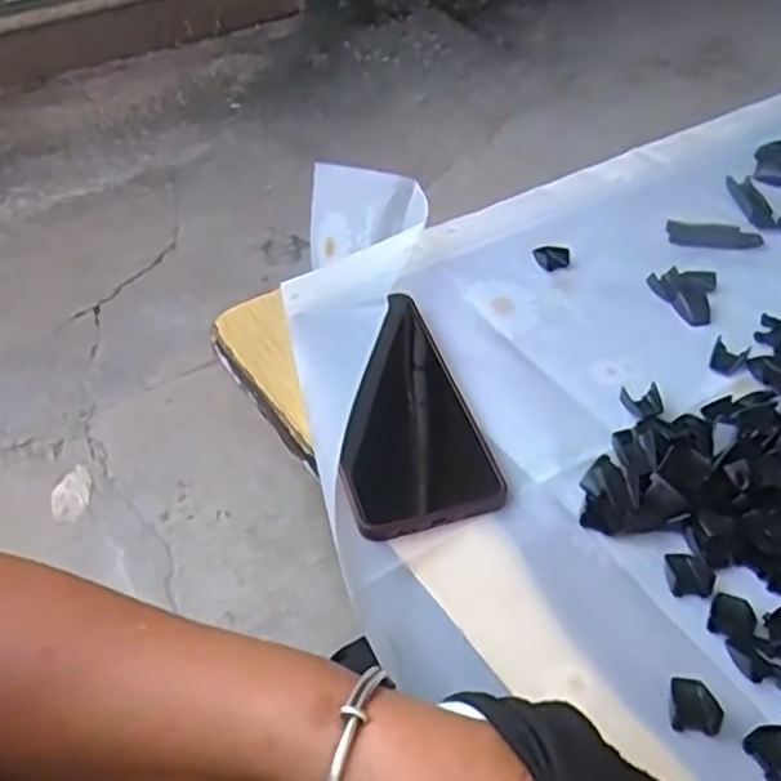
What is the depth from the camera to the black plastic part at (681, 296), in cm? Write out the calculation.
Opposite edges: (647, 283), (716, 283)
Real span across the view ≈ 4.5 cm
Apparent span = 716 - 647 = 69 px
Focal length ≈ 810 px
Depth = focal length * real span / apparent span = 810 * 4.5 / 69 = 52.8 cm
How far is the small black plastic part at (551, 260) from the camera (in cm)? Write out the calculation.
Opposite edges: (533, 257), (570, 257)
Real span across the view ≈ 2.5 cm
Apparent span = 570 - 533 = 37 px
Depth = focal length * real span / apparent span = 810 * 2.5 / 37 = 54.7 cm
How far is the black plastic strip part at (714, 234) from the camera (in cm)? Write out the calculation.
Opposite edges: (666, 231), (762, 239)
Real span across the view ≈ 6.8 cm
Apparent span = sqrt((762 - 666)^2 + (239 - 231)^2) = 96 px
Depth = focal length * real span / apparent span = 810 * 6.8 / 96 = 57.4 cm
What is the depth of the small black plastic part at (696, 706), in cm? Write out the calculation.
Opposite edges: (696, 680), (696, 731)
Real span across the view ≈ 2.1 cm
Apparent span = 731 - 680 = 51 px
Depth = focal length * real span / apparent span = 810 * 2.1 / 51 = 33.4 cm
